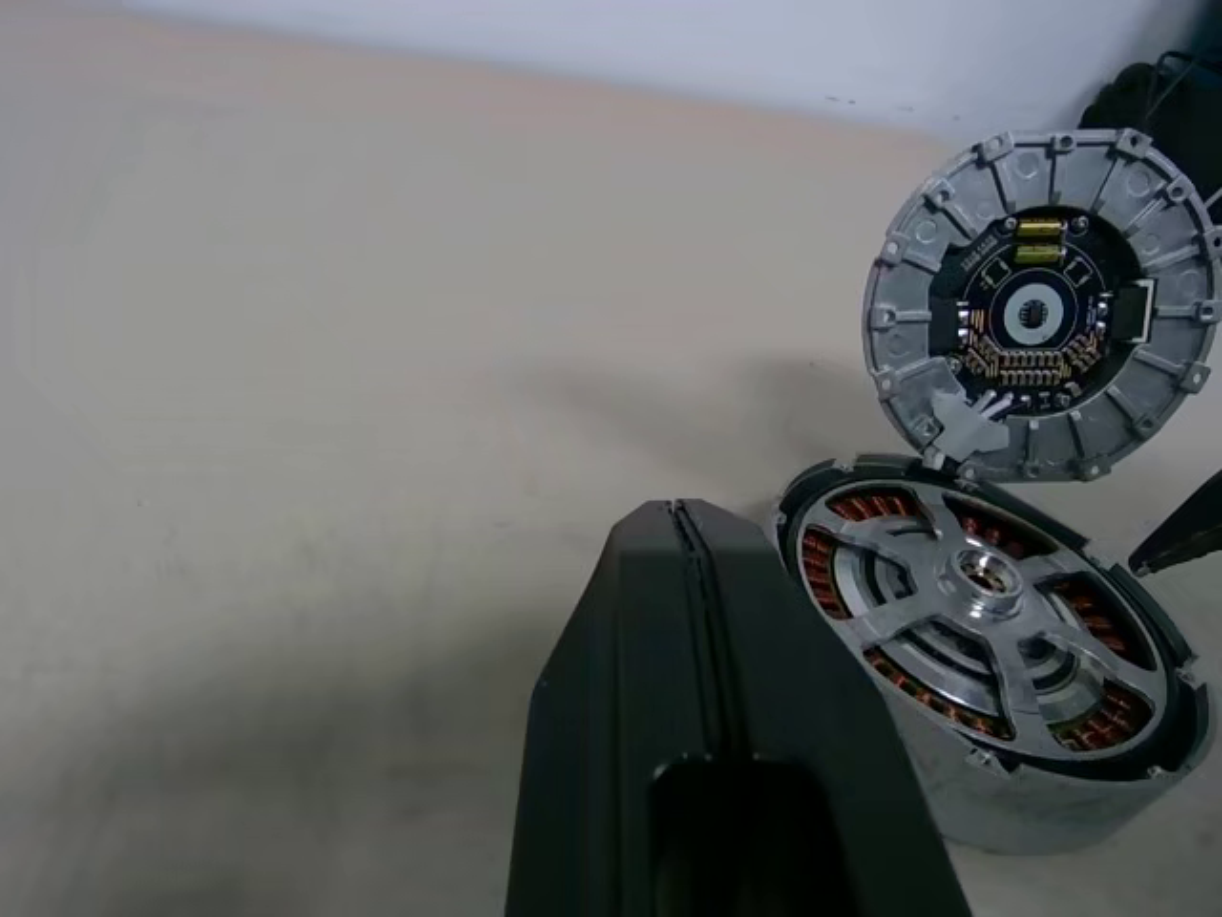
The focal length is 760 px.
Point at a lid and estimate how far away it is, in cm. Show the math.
Pixel: (1045, 306)
Opposite edges: (1042, 134), (1042, 478)
Size in the image = 478 - 134 = 344 px
Real size ≈ 8.5 cm
Depth = focal length · real size / size in the image = 760 · 8.5 / 344 = 18.8 cm
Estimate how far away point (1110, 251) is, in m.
0.181
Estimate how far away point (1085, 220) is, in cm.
18.0
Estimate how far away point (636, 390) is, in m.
0.248
